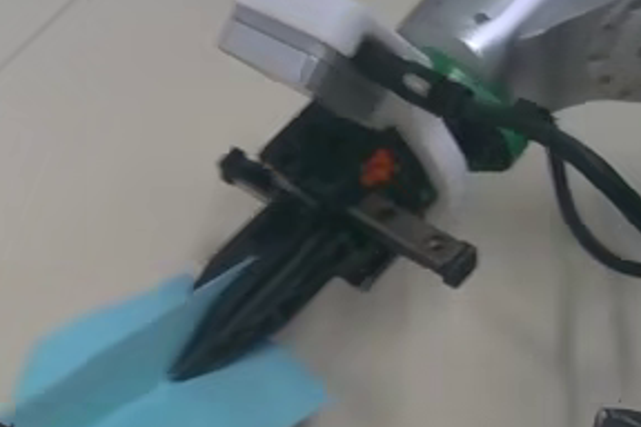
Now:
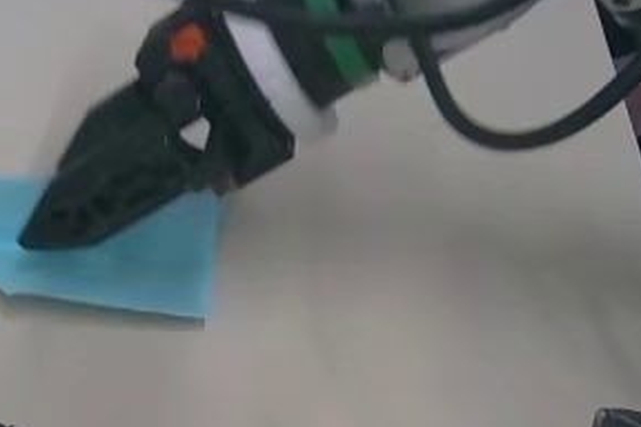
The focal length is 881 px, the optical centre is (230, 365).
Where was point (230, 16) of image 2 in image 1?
moved
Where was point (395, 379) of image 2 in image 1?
[427, 341]
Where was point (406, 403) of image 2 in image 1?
[433, 362]
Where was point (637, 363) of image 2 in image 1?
out of view
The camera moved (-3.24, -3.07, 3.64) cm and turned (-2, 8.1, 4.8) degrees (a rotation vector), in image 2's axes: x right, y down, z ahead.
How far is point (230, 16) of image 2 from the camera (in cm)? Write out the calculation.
Match in image 1: it moved, so can't triangulate
Estimated depth ≈ 27.4 cm
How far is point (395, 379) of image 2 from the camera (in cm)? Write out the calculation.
Match in image 1: (427, 341)
Lens distortion: small
Corrected for the turn = (427, 341) rotated by (2, -8.1, -4.8) degrees = (296, 300)
Parallax in x = 296 − 395 = -99 px
Pixels from centre = 296 − 230 = 66 px
Depth = (focal length × move right − pixels from centre × move ahead) ÷ parallax = (881 × (-3.24) − 66 × 3.64) ÷ (-99) = (-2854.44 − 240.24) ÷ (-99) = -3094.68 ÷ (-99) = 31.3 cm
